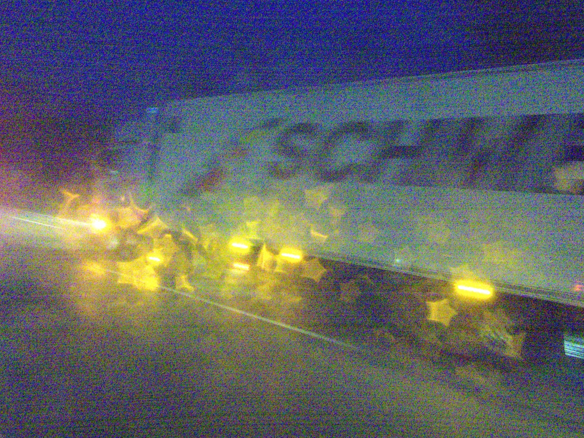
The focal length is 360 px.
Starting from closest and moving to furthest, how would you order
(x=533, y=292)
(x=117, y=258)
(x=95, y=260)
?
(x=533, y=292)
(x=95, y=260)
(x=117, y=258)

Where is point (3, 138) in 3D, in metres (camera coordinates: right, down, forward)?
(-48.25, -12.85, 63.28)

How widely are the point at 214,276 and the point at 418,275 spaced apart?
4.32 metres

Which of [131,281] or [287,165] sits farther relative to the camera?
[131,281]

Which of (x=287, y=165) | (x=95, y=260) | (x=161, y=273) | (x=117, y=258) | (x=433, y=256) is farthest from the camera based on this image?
(x=117, y=258)

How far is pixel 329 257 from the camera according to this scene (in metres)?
6.09

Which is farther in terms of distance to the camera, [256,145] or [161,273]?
[161,273]

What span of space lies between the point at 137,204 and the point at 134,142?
1634mm

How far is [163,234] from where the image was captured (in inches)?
348

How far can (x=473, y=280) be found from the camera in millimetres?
4864

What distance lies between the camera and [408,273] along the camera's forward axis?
5.32m

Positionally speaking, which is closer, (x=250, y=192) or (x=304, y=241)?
(x=304, y=241)

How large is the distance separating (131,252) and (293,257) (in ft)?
16.2

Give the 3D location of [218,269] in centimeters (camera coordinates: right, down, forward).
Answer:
(-149, 98, 739)

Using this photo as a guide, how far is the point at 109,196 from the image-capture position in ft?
32.7

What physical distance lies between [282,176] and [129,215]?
4827 millimetres

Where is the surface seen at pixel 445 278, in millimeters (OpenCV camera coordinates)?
(2196, 821, 5029)

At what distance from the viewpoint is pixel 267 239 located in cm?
692

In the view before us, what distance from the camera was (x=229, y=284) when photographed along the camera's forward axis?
724 cm

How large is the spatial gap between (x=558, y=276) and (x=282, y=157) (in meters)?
4.72

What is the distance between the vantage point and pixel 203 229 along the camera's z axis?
7.89m

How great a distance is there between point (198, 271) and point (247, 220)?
1690mm

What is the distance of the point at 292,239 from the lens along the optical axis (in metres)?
6.53
